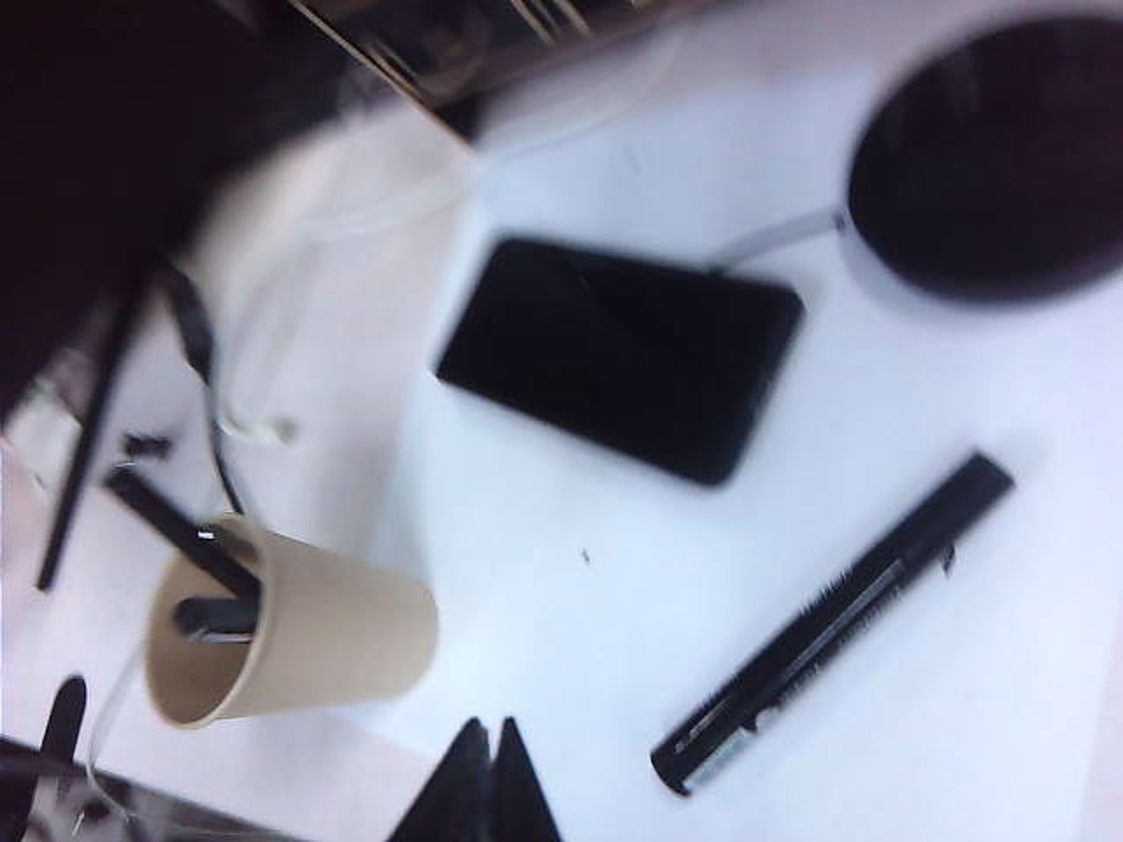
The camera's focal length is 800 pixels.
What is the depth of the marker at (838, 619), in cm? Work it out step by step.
Physical size ≈ 13.8 cm
Opposite edges: (661, 780), (1003, 471)
Size in the image = √((1003 - 661)² + (780 - 471)²) = 461 px
Depth = focal length × physical size / size in the image = 800 × 13.8 / 461 = 23.9 cm
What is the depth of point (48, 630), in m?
0.561
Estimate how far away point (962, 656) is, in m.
0.226
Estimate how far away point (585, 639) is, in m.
0.301
